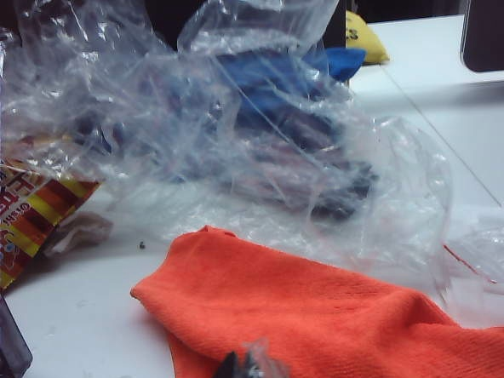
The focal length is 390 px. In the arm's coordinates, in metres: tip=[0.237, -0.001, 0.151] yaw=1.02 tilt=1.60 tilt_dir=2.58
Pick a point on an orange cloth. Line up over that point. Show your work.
Orange cloth: at (340, 333)
Spot straight below the gripper: below the image
Error right in the image: about 0.035 m
Error up in the image: about 0.098 m
Image right, in the arm's axes = (cos(yaw), sin(yaw)) = (cos(1.02), sin(1.02)) = (0.523, 0.852)
Image up, in the arm's axes = (-sin(yaw), cos(yaw)) = (-0.852, 0.523)
Move = error right * image right + error up * image up = 0.035 * (0.523, 0.852) + 0.098 * (-0.852, 0.523) = (-0.065, 0.081) m
Goal = tip + move = (0.237, -0.001) + (-0.065, 0.081) = (0.172, 0.080) m
Length of the move = sqrt((-0.065)^2 + 0.081^2) = 0.104 m
Lined up before the move (within 0.02 m)? 0.104 >= 0.02, so no
